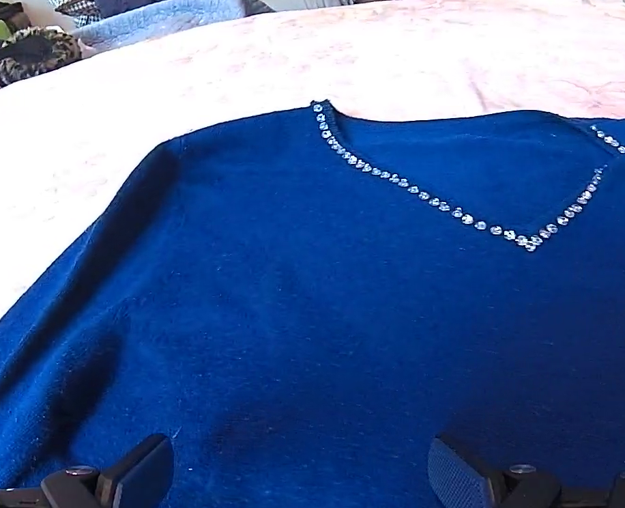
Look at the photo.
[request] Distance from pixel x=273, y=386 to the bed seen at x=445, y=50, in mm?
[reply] 372 mm
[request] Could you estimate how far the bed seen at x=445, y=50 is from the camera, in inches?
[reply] 17.1 in, roughly.
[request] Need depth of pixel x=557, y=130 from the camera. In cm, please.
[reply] 28.9 cm from the camera.
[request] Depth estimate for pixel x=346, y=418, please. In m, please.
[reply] Roughly 0.166 m from the viewpoint.
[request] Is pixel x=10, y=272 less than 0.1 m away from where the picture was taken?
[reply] No
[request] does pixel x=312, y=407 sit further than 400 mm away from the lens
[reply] No
